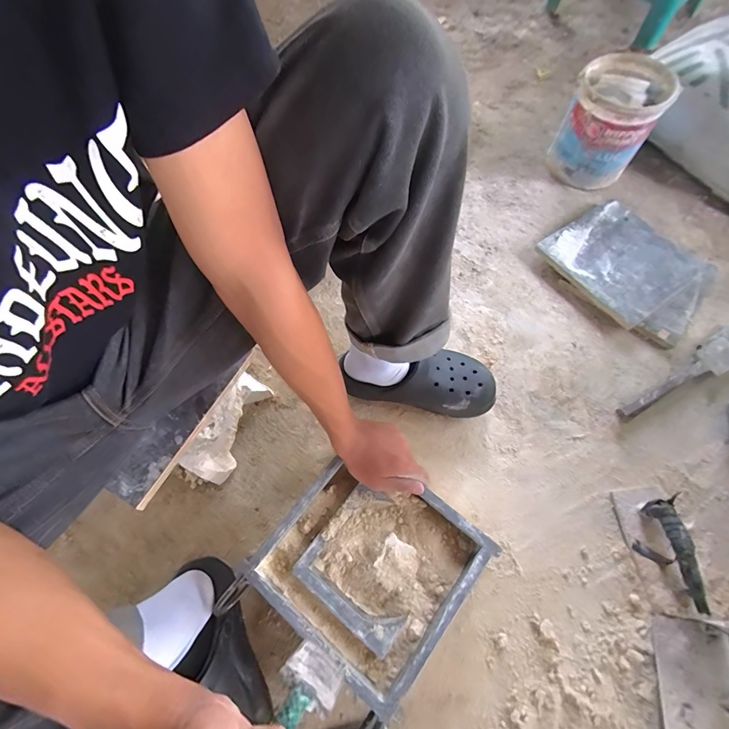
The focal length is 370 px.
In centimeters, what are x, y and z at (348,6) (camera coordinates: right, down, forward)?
(-0.9, -20.5, 20.9)

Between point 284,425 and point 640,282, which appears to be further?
point 640,282

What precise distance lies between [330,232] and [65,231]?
17.6 centimetres

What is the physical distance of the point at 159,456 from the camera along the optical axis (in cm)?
47.6

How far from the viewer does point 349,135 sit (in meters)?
0.231

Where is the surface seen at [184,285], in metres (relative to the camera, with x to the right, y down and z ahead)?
(-0.158, -0.069, 0.322)

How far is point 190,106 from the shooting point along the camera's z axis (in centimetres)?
20.5

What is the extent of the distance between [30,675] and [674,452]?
874 mm

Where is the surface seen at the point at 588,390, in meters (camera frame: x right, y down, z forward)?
(0.421, 0.049, 0.688)

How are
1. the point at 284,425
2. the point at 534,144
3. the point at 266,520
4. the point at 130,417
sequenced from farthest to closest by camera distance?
the point at 534,144 → the point at 284,425 → the point at 266,520 → the point at 130,417

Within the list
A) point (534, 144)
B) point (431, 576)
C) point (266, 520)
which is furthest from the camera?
point (534, 144)

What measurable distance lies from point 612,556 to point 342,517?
0.455m

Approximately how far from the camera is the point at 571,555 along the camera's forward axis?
587 millimetres

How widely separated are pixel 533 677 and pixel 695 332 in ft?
2.272

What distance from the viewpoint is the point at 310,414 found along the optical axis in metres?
0.674

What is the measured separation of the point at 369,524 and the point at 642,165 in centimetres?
106.6

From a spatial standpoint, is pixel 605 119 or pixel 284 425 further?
pixel 605 119

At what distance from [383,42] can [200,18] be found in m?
0.097

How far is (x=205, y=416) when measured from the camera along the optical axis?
502mm

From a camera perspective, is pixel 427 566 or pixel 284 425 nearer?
pixel 427 566

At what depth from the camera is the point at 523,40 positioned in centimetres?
116.0

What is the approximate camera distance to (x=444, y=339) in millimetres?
496

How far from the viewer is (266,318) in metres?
0.292
